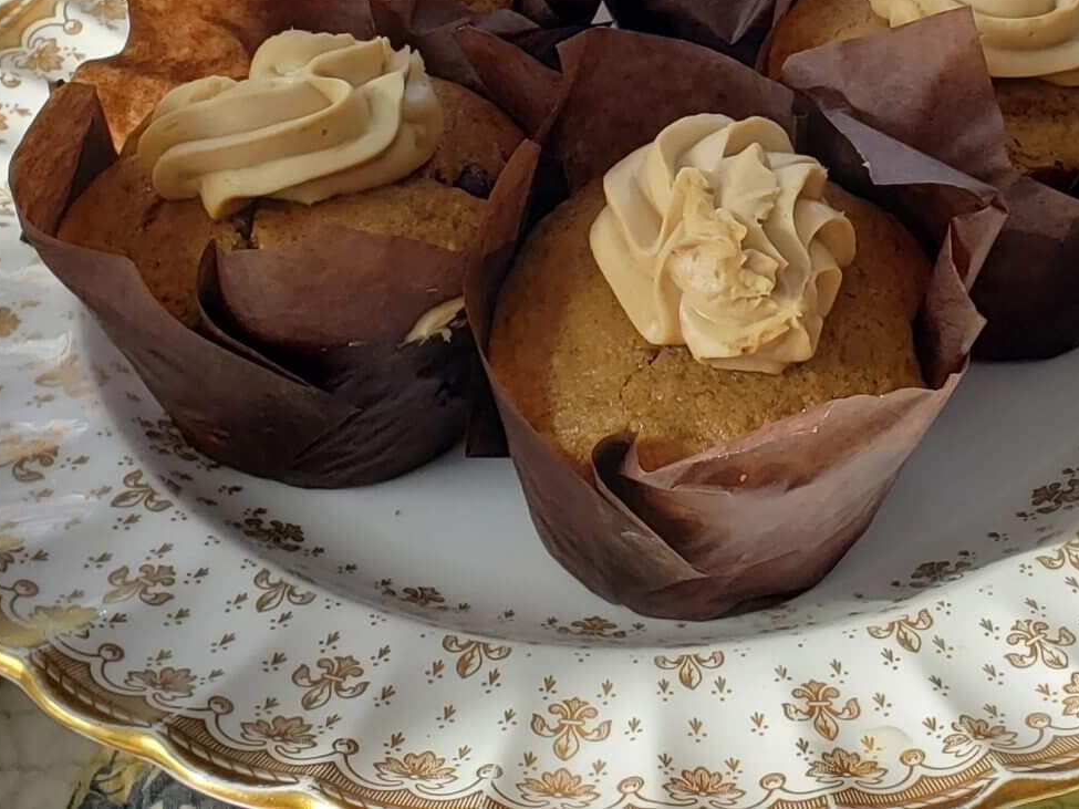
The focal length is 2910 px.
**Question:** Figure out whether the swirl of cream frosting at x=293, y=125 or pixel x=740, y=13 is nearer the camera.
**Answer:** the swirl of cream frosting at x=293, y=125

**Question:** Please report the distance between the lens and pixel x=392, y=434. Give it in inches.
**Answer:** about 18.9 inches

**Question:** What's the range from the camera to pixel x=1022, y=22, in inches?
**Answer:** about 20.2 inches

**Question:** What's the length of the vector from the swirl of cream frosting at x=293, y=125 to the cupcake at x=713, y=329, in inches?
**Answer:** about 3.2 inches

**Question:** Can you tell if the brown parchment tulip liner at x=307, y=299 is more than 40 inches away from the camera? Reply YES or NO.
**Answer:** NO

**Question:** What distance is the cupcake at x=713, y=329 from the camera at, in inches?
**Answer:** about 18.1 inches

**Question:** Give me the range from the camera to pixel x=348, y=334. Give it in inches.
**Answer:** about 18.4 inches

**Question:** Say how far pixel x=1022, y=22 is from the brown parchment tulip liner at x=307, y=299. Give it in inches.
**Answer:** about 5.4 inches

